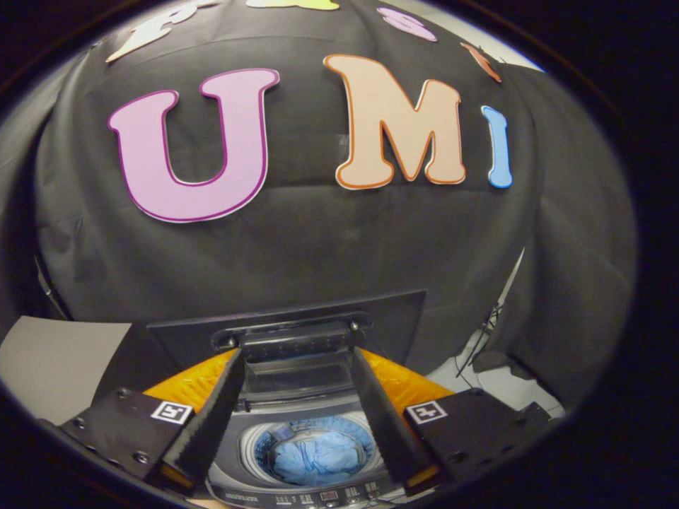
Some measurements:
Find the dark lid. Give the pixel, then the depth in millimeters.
(x=299, y=332), 245 millimetres
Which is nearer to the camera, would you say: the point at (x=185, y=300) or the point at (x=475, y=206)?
Between the point at (x=185, y=300) and the point at (x=475, y=206), the one that comes first in depth is the point at (x=185, y=300).
